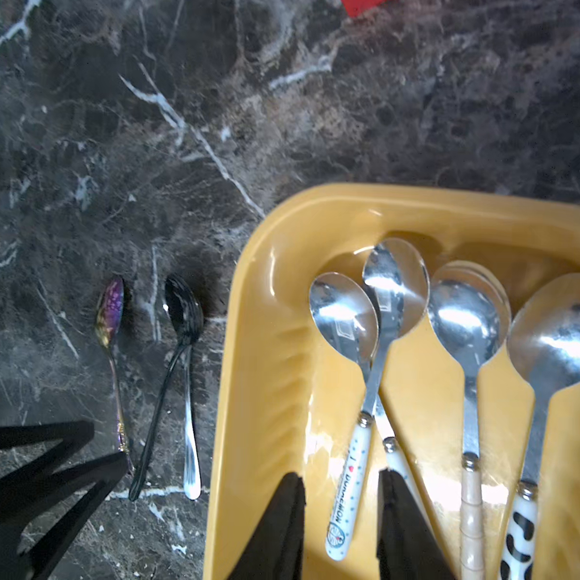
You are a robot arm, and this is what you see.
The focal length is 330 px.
The along-axis distance from the fingertips to the beige-handled spoon near (x=471, y=403) works out to 61mm.
The forward offset of the blotched black-and-white spoon near (x=534, y=431) from the gripper's fingertips along the approach axis is 50mm.
The distance from the camera to the storage box near (x=275, y=383) is 177mm.
Relative to my fingers, the blotched black-and-white spoon near (x=534, y=431) is on my right.
Relative to the jaws, the side-to-side position of the beige-handled spoon near (x=471, y=403) is 66mm to the right.
The forward offset of the lettered spoon near (x=354, y=451) from the gripper's fingertips along the approach axis is 67mm.
Relative to the end effector, the storage box near (x=275, y=383) falls on the left.
